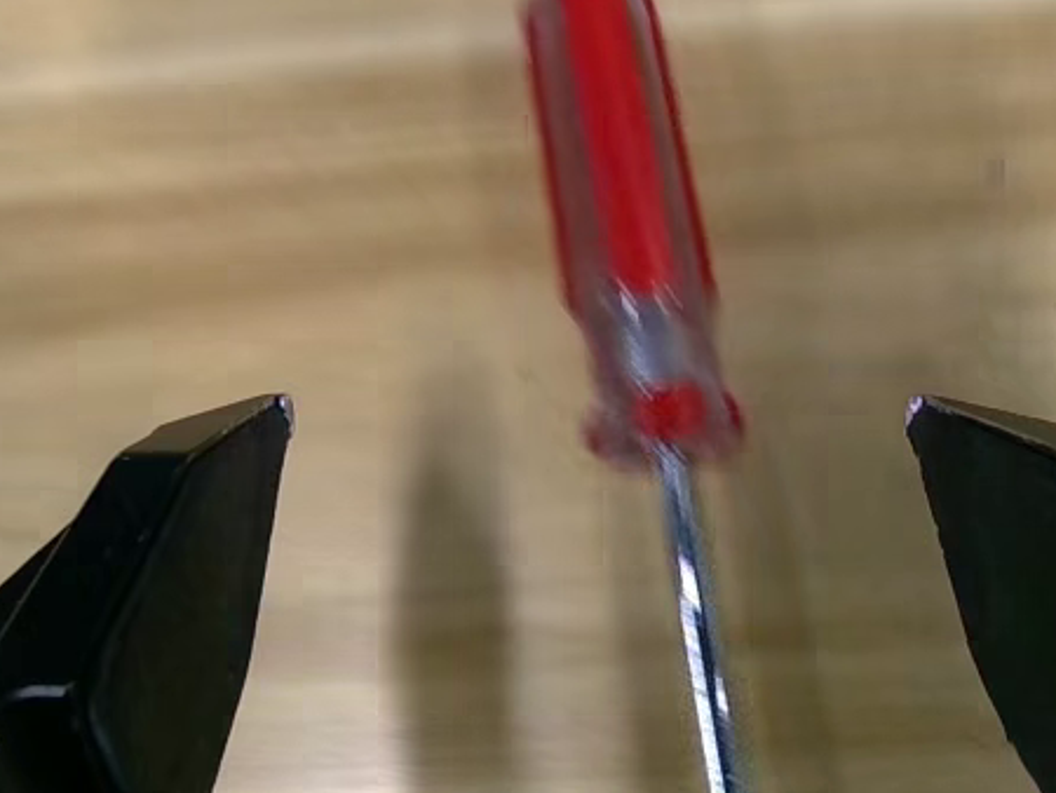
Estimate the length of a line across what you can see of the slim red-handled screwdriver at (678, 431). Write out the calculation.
Real span ≈ 2.2 cm
Edges: (594, 448), (739, 420)
Apparent span = √((739 − 594)² + (448 − 420)²) = 148 px
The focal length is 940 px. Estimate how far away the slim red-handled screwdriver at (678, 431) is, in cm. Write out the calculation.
Distance from the camera = focal length × real span ÷ apparent span = 940 × 2.2 ÷ 148 = 14.0 cm
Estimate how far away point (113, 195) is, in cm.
17.2
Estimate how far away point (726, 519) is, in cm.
13.4
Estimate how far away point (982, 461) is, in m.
0.090
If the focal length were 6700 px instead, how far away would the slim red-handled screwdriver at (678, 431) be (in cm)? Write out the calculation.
Distance from the camera = focal length × real span ÷ apparent span = 6700 × 2.2 ÷ 148 = 99.6 cm
